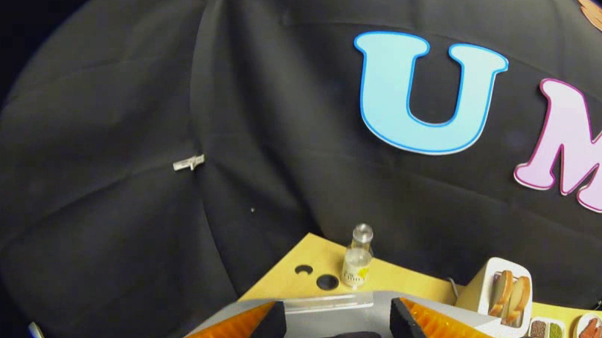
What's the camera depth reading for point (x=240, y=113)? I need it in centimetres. From the lens, point (x=240, y=113) is about 66.7 centimetres away.
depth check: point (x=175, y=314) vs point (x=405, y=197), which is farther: Out of point (x=175, y=314) and point (x=405, y=197), the one further from the camera is point (x=175, y=314).
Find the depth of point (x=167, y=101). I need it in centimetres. The camera's distance to point (x=167, y=101) comes out to 59.8 centimetres.
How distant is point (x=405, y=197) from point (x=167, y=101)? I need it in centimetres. Straight-line distance, point (x=167, y=101) to point (x=405, y=197): 72.1 centimetres.
